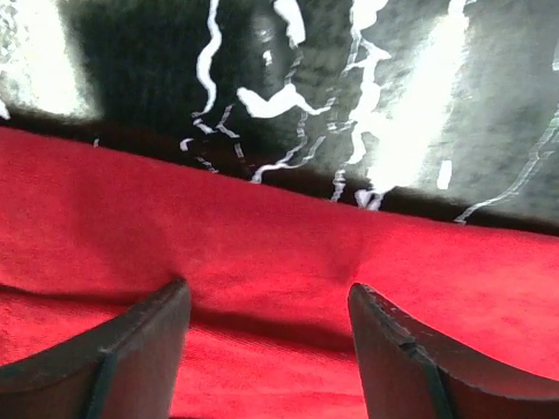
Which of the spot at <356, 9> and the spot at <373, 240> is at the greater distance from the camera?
The spot at <373, 240>.
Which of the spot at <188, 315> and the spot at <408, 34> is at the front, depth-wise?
The spot at <408, 34>.
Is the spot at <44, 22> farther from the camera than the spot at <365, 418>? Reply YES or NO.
NO.
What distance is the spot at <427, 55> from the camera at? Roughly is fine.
121 mm.
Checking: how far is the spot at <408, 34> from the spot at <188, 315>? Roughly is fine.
108 mm.
